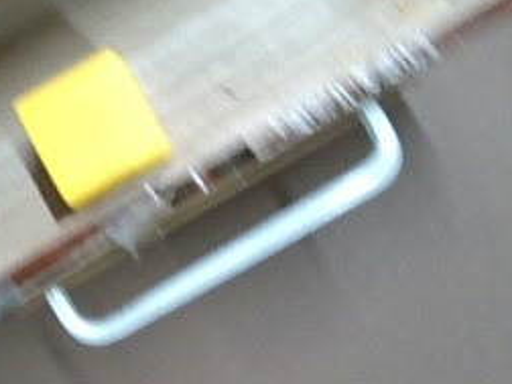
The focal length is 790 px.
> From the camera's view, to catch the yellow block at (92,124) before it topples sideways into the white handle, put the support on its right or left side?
right
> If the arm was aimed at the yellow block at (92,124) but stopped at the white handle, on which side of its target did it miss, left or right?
right
